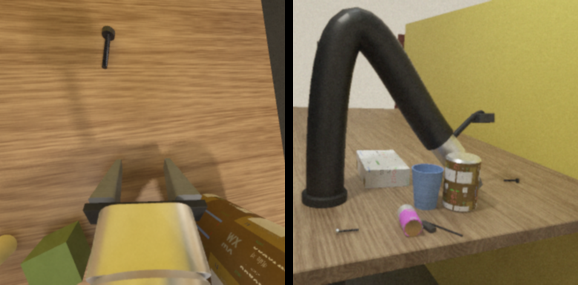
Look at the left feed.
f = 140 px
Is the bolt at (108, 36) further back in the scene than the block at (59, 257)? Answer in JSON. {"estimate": true}
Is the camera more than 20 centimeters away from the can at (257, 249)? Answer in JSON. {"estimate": false}
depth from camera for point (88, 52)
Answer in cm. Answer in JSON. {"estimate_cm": 15.9}
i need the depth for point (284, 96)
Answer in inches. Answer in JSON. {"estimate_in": 51.1}
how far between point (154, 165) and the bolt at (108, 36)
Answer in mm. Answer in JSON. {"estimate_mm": 153}
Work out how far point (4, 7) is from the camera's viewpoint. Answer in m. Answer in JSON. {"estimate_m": 0.147}
